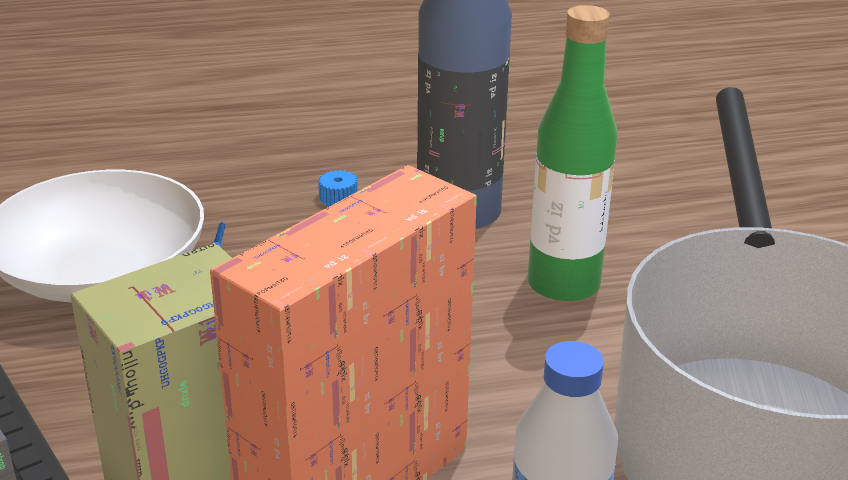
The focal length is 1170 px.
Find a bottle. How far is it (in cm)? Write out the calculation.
Location: (574, 167)
Opposite edges: (537, 149), (614, 156)
Span in pixels = √((614 − 537)² + (156 − 149)²) = 77 px
Physical span ≈ 5.7 cm
Distance from the camera = focal length × physical span ÷ span in pixels = 1170 × 5.7 ÷ 77 = 86.6 cm
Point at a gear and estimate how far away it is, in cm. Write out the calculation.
Location: (336, 186)
Opposite edges: (319, 188), (357, 186)
Span in pixels = √((357 − 319)² + (188 − 186)²) = 38 px
Physical span ≈ 3.4 cm
Distance from the camera = focal length × physical span ÷ span in pixels = 1170 × 3.4 ÷ 38 = 104.7 cm
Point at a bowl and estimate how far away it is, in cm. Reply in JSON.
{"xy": [94, 229], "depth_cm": 100.7}
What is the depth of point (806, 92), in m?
1.270
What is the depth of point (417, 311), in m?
0.682
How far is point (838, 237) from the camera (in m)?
1.023
